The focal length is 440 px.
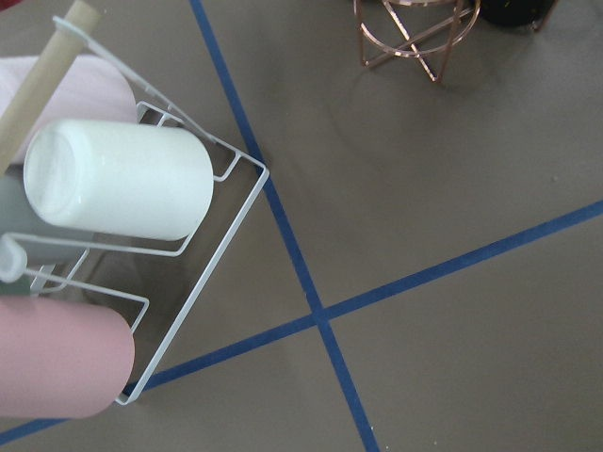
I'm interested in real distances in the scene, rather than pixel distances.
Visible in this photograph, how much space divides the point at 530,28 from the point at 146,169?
31.5 cm

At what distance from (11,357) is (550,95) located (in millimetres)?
401

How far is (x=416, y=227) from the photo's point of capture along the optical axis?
1.120 ft

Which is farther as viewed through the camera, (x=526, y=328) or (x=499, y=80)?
(x=499, y=80)

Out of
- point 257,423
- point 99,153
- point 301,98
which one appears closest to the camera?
point 99,153

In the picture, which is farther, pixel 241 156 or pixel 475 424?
pixel 241 156

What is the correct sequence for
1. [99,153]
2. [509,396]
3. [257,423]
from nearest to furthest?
[99,153], [509,396], [257,423]

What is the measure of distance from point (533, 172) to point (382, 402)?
0.21 m

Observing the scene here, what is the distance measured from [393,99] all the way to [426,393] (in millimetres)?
231

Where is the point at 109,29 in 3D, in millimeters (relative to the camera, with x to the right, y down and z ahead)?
(-181, -188, 412)

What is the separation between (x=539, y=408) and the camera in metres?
0.31

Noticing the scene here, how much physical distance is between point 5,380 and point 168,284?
148 millimetres

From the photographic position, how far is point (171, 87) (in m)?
0.39

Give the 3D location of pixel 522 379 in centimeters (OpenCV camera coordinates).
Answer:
(15.9, 10.9, 31.5)

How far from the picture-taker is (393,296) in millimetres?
338

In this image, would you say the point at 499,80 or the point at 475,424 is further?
the point at 499,80

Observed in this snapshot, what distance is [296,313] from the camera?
0.35 meters

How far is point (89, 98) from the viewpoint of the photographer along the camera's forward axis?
26.7 cm

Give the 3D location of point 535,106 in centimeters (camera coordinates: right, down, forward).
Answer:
(18.1, -9.5, 33.9)

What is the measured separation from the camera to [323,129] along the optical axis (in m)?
0.36

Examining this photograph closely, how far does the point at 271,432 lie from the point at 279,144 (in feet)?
0.76

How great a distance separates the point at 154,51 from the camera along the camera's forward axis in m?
0.40

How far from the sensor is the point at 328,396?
1.100 ft
